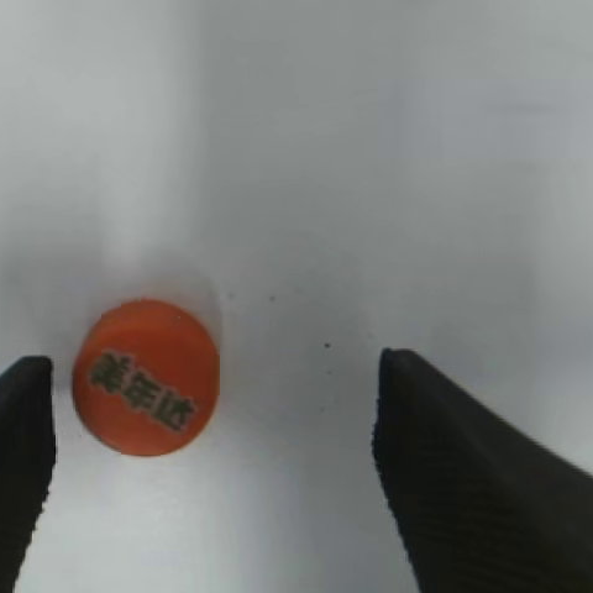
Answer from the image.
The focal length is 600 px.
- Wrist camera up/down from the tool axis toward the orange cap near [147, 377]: up
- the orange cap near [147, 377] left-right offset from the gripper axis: 1.2 centimeters to the left
